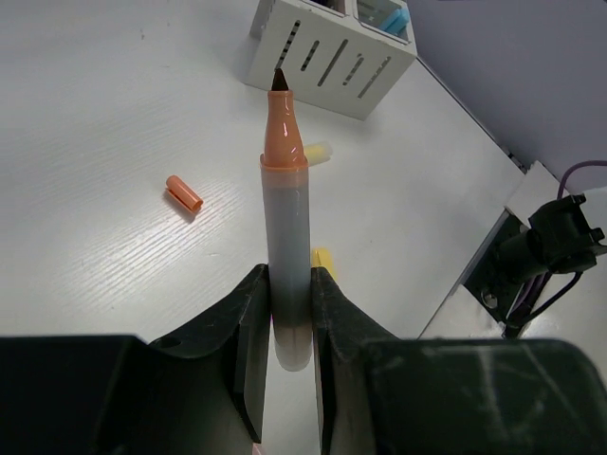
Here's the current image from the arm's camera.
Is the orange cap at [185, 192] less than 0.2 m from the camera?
no
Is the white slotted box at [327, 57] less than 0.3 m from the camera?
no
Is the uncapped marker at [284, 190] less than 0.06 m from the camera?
no
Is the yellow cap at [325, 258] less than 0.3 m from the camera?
no
